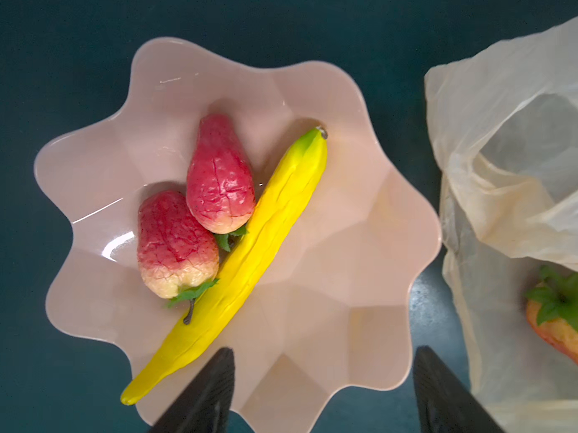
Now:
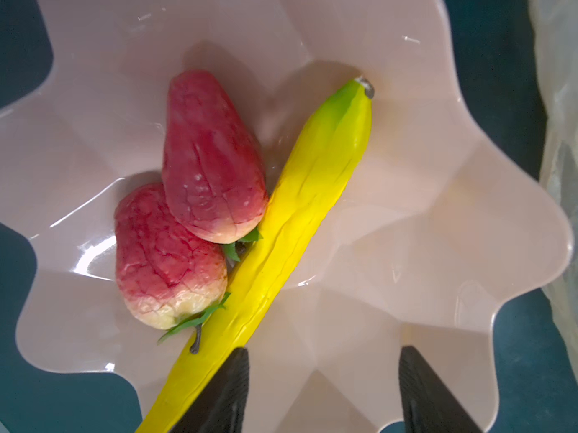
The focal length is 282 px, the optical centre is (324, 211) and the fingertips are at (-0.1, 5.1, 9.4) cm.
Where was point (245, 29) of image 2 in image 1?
[252, 94]
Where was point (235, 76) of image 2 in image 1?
[240, 121]
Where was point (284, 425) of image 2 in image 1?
[253, 398]
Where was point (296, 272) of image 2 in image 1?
[272, 265]
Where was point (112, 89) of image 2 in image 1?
[156, 122]
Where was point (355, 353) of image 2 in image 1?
[315, 336]
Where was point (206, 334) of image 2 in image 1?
[197, 310]
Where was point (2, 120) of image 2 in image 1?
[82, 135]
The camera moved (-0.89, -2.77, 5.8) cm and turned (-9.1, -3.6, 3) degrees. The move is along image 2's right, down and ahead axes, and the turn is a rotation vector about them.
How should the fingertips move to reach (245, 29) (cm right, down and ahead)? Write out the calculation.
In image 1: (252, 94)
Lens distortion: small, but non-square pixels can throw off triangulation
Estimated depth: about 10.6 cm
Right of the camera: about -3.0 cm
Down from the camera: about -6.4 cm
Offset = (right, down, depth) - fingertips = (-3.0, -6.4, 10.6) - (-0.1, 5.1, 9.4) = (-2.9, -11.5, 1.2) cm
Is that point where the fingertips would close? no
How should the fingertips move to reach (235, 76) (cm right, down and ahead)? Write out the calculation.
In image 1: (240, 121)
Lens distortion: small, but non-square pixels can throw off triangulation
Estimated depth: about 12.4 cm
Right of the camera: about -3.9 cm
Down from the camera: about -5.6 cm
Offset = (right, down, depth) - fingertips = (-3.9, -5.6, 12.4) - (-0.1, 5.1, 9.4) = (-3.8, -10.7, 3.0) cm
Is that point where the fingertips would close? no
